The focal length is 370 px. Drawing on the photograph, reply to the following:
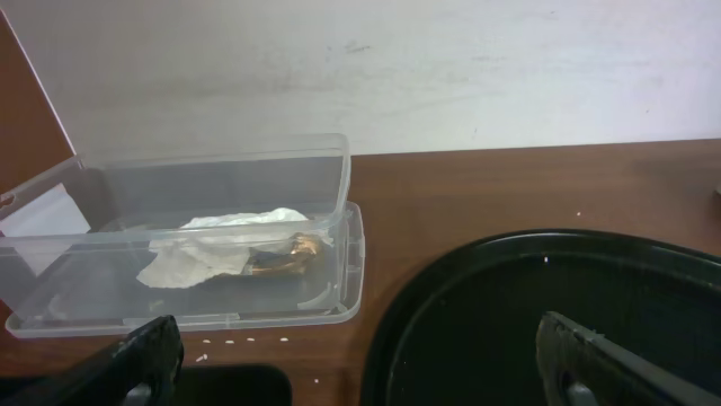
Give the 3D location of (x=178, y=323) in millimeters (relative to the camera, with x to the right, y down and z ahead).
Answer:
(-163, 106, 323)

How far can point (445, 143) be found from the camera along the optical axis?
617 mm

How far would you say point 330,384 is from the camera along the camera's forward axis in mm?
269

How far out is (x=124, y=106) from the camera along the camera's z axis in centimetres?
61.0

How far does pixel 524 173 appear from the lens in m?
0.536

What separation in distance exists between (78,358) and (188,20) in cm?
46.7

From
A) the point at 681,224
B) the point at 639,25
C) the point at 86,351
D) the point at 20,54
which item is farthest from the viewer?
the point at 20,54

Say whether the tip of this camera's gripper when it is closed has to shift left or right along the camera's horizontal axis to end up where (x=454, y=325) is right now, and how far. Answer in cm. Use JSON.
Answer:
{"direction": "right", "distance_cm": 7.7}

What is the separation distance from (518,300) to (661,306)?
11.6cm

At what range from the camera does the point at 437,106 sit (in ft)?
1.928

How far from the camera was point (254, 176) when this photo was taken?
45.6 centimetres

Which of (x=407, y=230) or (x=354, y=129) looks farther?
(x=354, y=129)

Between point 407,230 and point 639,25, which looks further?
point 639,25

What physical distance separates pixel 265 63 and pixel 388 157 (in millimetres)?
244

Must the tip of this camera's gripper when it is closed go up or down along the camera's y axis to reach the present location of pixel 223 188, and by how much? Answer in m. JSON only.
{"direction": "up", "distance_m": 0.053}

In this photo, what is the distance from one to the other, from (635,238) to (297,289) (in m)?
0.331

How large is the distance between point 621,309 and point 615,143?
40.8 centimetres

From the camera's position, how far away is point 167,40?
555mm

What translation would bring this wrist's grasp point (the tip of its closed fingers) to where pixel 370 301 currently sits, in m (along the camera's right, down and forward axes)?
(0.008, 0.056, 0.243)

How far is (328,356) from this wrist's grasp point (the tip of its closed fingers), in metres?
0.214

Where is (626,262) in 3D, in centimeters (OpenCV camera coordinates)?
(25.4, 5.6, 34.8)

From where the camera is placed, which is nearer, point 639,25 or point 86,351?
point 86,351

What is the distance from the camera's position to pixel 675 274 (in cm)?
33.1

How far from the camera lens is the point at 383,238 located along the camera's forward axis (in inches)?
16.57

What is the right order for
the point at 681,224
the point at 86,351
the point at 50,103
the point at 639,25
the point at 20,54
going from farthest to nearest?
the point at 50,103 > the point at 20,54 > the point at 639,25 > the point at 681,224 > the point at 86,351

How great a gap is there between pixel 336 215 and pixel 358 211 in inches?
7.50

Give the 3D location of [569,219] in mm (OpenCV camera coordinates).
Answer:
(245, 18, 430)
